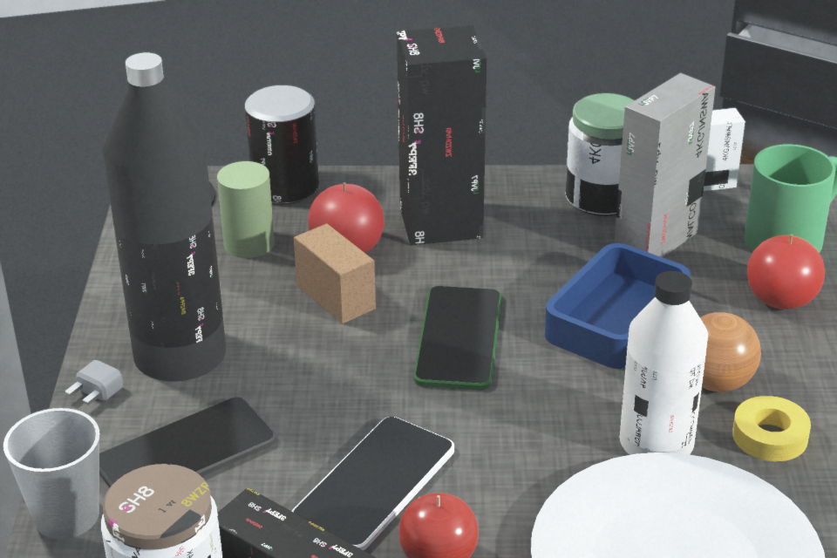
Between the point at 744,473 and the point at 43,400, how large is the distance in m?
1.836

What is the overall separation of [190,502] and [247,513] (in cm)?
10.3

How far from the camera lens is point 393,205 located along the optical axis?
1.700 meters

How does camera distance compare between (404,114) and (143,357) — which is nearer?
(143,357)

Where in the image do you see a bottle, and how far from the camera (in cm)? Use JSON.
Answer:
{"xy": [164, 228], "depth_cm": 136.2}

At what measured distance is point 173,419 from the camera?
141.8cm

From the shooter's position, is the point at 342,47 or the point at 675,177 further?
the point at 342,47

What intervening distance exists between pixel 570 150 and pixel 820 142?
1621 mm

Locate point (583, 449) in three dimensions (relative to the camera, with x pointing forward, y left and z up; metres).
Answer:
(1.381, -0.145, -0.150)

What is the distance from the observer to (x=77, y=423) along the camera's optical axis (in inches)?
51.15

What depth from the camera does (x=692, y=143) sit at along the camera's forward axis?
156.3 cm

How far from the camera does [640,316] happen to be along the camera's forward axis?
131.5 cm

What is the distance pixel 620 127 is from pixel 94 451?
655mm

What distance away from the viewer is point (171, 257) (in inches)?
54.36

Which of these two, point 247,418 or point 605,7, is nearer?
point 247,418

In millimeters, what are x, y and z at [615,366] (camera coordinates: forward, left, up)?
(1470, -184, -82)

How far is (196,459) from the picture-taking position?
136.2cm

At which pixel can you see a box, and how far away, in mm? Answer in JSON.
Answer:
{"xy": [441, 133], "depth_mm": 1564}

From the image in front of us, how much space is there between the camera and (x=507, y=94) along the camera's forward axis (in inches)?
149.67
